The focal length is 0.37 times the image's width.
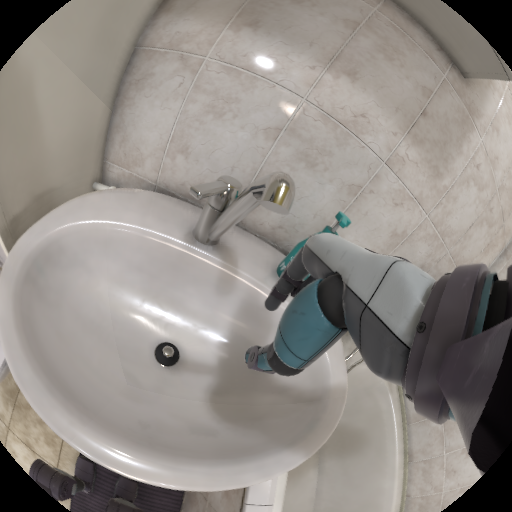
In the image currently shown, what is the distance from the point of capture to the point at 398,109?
8.40 inches

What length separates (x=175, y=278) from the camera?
0.335 m

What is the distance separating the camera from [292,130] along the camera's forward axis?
289mm

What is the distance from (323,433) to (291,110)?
1.738 feet

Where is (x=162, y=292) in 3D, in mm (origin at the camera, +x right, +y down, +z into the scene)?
(-178, 70, 329)

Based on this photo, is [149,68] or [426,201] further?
[426,201]

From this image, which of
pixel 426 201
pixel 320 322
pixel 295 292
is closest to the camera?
pixel 320 322

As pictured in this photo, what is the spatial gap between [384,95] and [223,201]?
368 mm

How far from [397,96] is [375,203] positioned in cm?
24.3

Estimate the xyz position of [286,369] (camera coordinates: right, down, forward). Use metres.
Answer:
(0.020, 0.074, 0.107)

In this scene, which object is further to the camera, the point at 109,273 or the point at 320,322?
the point at 109,273

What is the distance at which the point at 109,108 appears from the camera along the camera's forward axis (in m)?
0.244

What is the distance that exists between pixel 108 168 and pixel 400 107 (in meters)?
0.683

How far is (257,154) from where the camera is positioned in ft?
1.072

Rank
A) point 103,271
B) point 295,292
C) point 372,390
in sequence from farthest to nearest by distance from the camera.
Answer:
point 372,390
point 103,271
point 295,292

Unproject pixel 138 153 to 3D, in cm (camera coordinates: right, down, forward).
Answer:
(-26.9, -23.4, 33.4)

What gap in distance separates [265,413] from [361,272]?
306 millimetres

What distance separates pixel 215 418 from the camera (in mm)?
218

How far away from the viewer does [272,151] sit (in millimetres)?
320

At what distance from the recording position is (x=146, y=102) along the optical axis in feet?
0.846

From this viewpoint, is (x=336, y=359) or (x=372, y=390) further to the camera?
(x=372, y=390)

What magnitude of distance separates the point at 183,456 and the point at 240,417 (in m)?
0.136

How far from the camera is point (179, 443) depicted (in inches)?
5.48
